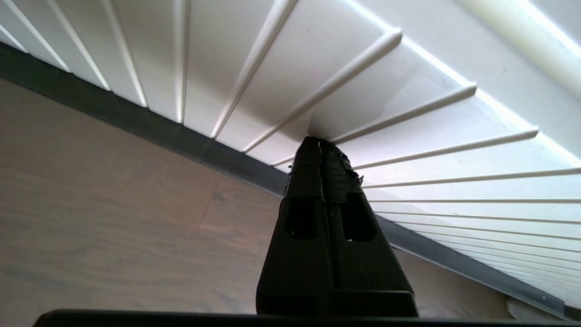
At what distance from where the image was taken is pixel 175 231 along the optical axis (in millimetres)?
421

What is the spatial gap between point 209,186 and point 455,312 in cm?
55.1

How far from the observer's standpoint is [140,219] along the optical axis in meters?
0.41

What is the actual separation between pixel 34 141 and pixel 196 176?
20.6cm

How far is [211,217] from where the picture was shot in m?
0.44

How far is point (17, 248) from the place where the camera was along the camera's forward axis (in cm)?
35.5

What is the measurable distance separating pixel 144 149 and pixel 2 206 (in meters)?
0.17

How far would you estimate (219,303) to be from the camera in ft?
1.39

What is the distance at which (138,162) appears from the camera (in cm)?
41.4

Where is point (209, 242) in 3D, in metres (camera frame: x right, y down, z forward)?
(-0.123, 0.117, 0.435)

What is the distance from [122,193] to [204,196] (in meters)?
0.11

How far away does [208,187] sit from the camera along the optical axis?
0.44m

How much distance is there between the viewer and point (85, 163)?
0.39 metres

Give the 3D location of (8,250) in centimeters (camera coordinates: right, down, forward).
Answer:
(-34.4, 10.5, 35.1)

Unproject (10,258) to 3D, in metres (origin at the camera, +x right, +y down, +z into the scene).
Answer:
(-0.342, 0.114, 0.351)

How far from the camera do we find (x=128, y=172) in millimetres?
408

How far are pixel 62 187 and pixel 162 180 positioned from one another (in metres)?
0.12

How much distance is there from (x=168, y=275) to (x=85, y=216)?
135mm
